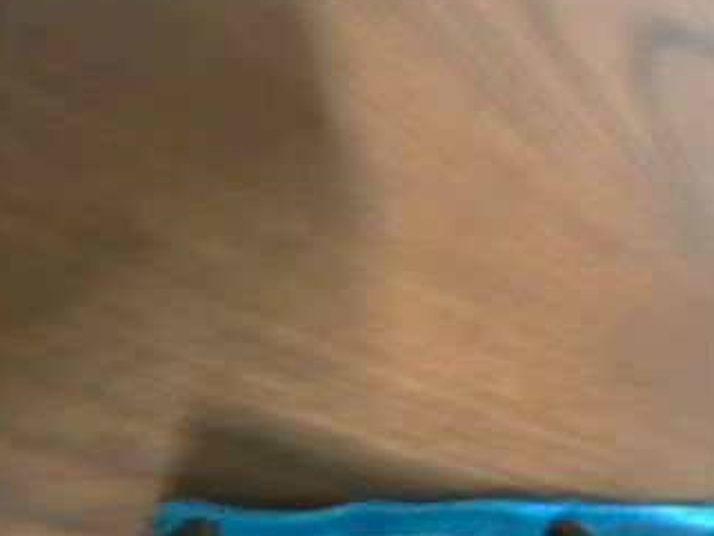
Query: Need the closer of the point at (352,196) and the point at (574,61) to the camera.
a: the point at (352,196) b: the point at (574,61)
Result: a
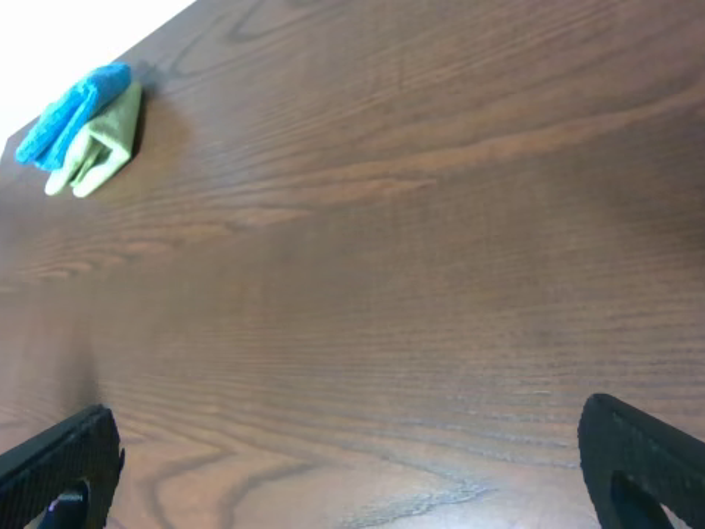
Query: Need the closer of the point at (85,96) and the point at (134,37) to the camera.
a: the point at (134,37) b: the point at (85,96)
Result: b
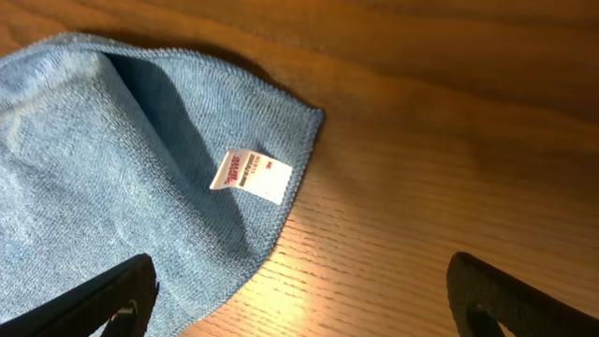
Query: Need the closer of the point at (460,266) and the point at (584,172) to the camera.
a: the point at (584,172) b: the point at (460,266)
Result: b
